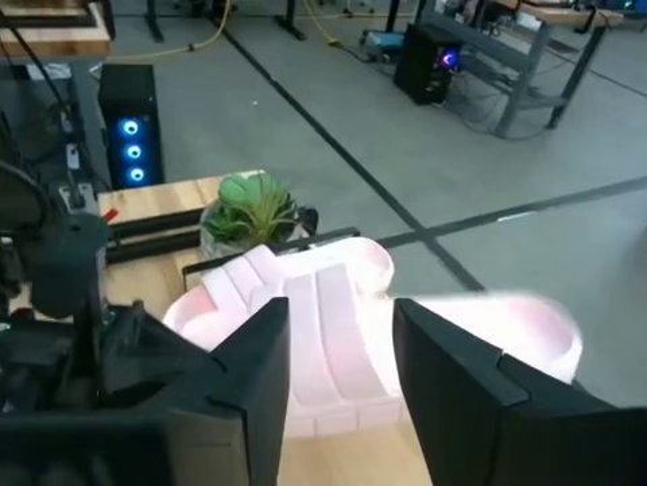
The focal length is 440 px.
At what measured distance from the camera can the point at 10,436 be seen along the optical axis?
35 mm

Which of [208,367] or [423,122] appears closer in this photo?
[208,367]

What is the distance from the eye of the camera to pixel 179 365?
25.9 cm

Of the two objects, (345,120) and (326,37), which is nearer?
(345,120)

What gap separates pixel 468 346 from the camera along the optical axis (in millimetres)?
79

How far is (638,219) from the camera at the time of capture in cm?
259.1

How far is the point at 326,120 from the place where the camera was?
9.710 ft

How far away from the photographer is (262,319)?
0.304 feet

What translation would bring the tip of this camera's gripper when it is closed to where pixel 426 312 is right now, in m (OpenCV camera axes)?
(0.015, -0.003, -0.013)

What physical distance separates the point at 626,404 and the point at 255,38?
3800 millimetres

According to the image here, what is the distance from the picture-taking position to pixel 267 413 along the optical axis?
76 mm

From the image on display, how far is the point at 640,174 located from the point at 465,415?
11.975 feet

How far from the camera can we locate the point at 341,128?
9.522 ft

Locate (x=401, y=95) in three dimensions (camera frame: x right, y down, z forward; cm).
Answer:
(60.1, -115.2, 343.9)

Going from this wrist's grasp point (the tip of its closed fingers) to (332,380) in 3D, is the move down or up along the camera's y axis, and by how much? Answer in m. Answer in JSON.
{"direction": "down", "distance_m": 0.067}

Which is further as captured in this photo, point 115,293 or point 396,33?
point 396,33

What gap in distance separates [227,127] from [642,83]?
167.14 inches

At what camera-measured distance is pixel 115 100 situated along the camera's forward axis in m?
1.717

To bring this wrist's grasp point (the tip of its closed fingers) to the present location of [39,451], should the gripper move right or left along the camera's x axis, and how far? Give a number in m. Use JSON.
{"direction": "left", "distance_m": 0.031}

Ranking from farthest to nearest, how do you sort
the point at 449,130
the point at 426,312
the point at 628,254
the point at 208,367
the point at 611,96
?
1. the point at 611,96
2. the point at 449,130
3. the point at 628,254
4. the point at 426,312
5. the point at 208,367

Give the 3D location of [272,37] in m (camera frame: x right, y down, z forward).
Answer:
(-0.472, -1.911, 4.052)

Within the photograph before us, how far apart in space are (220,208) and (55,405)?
14.28 inches

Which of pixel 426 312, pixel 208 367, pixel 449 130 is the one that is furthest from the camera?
pixel 449 130

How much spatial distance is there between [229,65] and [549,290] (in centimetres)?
280.9

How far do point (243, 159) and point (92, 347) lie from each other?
2330 mm

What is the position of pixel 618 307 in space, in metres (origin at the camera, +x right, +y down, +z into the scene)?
(1.327, 0.288, 2.009)

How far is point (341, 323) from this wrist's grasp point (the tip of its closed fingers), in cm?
16.7
